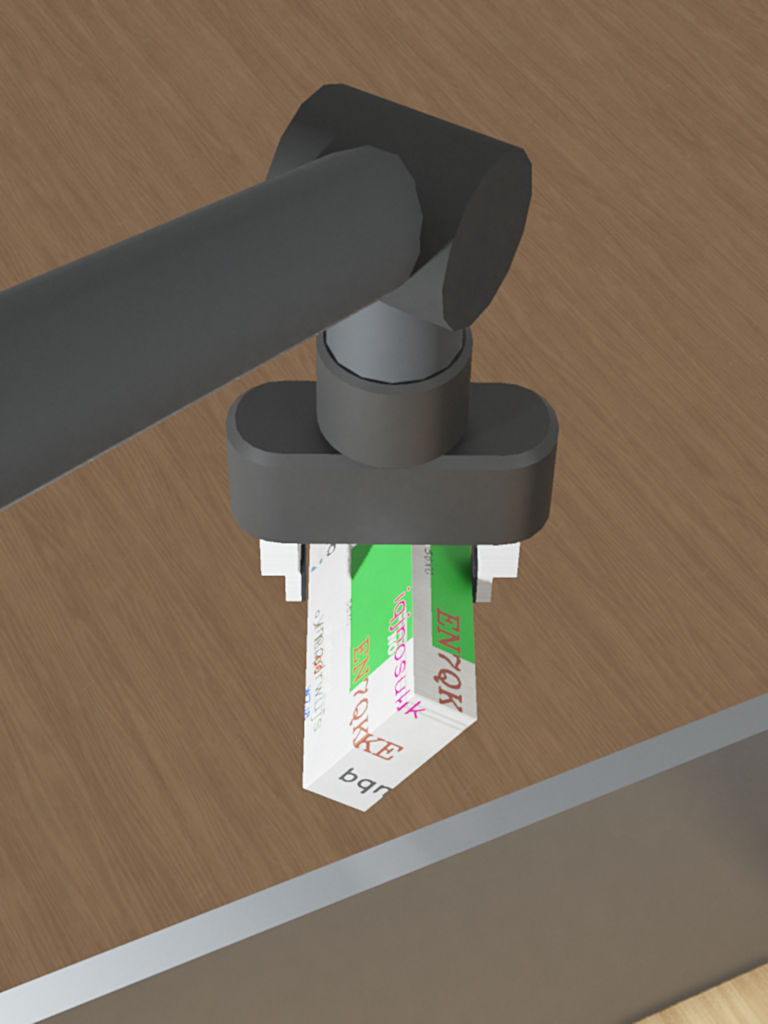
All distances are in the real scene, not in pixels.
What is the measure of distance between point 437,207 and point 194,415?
220.1 centimetres

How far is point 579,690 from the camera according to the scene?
8.663 ft

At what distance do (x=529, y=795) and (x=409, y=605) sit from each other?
113 millimetres

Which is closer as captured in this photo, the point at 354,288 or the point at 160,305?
the point at 160,305

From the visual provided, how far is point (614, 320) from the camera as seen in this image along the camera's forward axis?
320.2 centimetres

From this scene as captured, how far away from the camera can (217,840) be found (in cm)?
243.4

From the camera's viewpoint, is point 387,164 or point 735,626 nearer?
point 387,164

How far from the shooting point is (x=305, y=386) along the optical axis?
945mm

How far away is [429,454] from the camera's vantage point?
908 millimetres

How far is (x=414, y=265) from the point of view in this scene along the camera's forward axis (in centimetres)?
80.7

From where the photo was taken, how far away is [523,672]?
8.717 feet

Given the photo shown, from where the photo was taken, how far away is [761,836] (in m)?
1.119

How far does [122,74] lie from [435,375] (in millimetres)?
2870

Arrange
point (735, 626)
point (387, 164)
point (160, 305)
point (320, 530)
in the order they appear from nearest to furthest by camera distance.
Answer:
point (160, 305) < point (387, 164) < point (320, 530) < point (735, 626)

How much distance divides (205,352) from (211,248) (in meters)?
0.040

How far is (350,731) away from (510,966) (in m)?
0.181

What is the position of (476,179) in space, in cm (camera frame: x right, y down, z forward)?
(3.5, -12.5, 79.9)

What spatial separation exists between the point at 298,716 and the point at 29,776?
33.2 centimetres

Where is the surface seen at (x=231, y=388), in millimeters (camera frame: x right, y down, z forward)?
(-218, -177, 3029)

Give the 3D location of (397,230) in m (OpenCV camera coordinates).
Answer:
(0.005, -0.104, 0.783)

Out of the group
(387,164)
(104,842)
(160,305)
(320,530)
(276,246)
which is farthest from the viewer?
(104,842)

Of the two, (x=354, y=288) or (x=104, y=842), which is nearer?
(x=354, y=288)

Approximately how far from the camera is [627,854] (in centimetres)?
106.0
